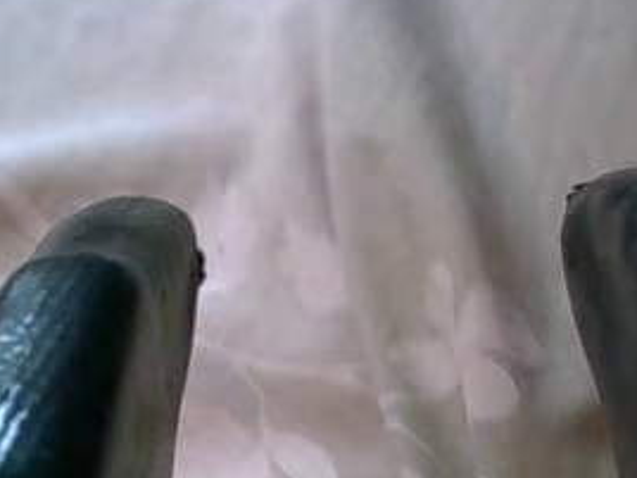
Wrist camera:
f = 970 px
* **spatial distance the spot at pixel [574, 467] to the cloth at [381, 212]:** 8.0 cm.
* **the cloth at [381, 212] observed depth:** 23.8 cm.
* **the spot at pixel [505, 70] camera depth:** 25.8 cm.
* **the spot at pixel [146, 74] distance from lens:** 29.6 cm.
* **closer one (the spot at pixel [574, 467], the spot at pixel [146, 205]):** The spot at pixel [146, 205].
